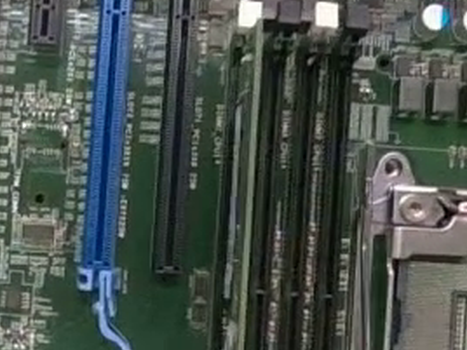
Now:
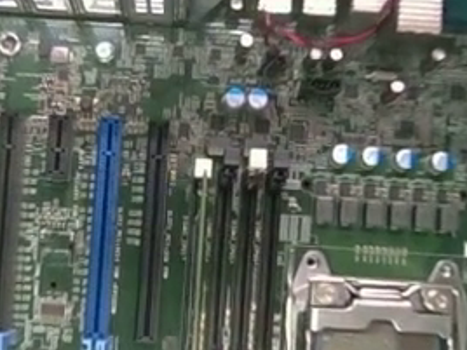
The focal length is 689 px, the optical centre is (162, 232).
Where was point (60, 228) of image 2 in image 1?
[48, 121]
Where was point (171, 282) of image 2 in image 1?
[201, 196]
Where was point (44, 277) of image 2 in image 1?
[26, 188]
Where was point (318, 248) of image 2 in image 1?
[399, 149]
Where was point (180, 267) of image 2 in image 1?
[212, 174]
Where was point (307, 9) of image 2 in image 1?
out of view
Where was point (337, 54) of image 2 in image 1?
out of view
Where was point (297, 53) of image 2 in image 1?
out of view
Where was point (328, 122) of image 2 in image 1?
out of view
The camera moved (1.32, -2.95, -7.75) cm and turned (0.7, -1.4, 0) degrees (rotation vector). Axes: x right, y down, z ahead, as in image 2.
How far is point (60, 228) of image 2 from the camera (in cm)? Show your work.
Match in image 1: (48, 121)
Lens distortion: small
With the camera's turn undone = (48, 121) rotated by (-0.7, 1.4, 0) degrees = (65, 130)
Disparity in y = 130 − 228 = -98 px
Pixels from centre = 130 − 232 = -102 px
Depth = (focal length × move down − pixels from centre × move ahead) / disparity = (689 × (-2.95) − (-102) × (-7.75)) / (-98) = (-2032.55 − 790.5) / (-98) = -2823.05 / (-98) = 28.8 cm
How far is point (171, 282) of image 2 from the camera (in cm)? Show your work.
Match in image 1: (201, 196)
Lens distortion: small
With the camera's turn undone = (201, 196) rotated by (-0.7, 1.4, 0) degrees = (218, 204)
Disparity in y = 204 − 282 = -78 px
Pixels from centre = 204 − 232 = -28 px
Depth = (focal length × move down − pixels from centre × move ahead) / disparity = (689 × (-2.95) − (-28) × (-7.75)) / (-78) = (-2032.55 − 217) / (-78) = -2249.55 / (-78) = 28.8 cm
